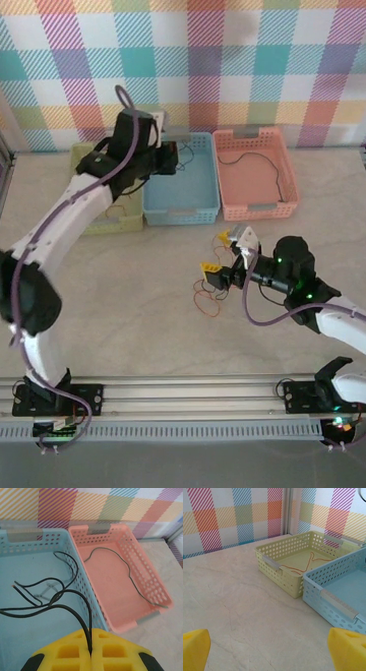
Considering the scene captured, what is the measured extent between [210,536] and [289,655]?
1.972ft

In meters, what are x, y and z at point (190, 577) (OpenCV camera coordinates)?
(-0.282, -0.007, 0.487)

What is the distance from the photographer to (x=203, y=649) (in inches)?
3.31

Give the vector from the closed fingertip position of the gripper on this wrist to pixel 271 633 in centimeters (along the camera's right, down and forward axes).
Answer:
(-0.3, 8.2, 23.5)

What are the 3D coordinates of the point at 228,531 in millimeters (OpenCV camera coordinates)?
(-218, -227, 704)

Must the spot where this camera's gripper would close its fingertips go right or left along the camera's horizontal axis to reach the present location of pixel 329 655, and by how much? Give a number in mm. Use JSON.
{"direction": "right", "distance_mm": 111}

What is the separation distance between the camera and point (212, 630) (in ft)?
1.076

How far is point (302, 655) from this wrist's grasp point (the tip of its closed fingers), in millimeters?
234

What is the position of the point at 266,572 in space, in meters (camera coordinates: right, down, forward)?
(-0.026, -0.024, 0.482)

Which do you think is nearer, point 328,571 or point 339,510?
point 328,571

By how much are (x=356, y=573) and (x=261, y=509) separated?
525mm

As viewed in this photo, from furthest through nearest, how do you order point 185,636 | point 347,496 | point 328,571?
point 347,496, point 328,571, point 185,636

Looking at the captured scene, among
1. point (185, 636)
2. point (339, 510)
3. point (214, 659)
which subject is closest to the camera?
point (185, 636)

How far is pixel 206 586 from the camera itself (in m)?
0.451

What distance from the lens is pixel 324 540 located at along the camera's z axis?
1.964ft

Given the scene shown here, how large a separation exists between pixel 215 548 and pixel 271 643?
1.843 ft

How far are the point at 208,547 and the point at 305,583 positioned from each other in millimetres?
528

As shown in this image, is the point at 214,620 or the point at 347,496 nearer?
the point at 214,620

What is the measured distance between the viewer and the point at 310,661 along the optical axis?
0.929 feet

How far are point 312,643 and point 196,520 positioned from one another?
0.622 metres

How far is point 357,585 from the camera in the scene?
459 mm

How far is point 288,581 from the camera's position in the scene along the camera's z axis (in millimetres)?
399

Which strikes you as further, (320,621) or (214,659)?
(320,621)

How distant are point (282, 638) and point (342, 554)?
38.8cm

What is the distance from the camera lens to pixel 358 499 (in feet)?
1.692

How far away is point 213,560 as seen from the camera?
0.578m

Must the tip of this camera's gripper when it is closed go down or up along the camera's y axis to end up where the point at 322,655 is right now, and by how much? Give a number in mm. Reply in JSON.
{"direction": "down", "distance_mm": 111}
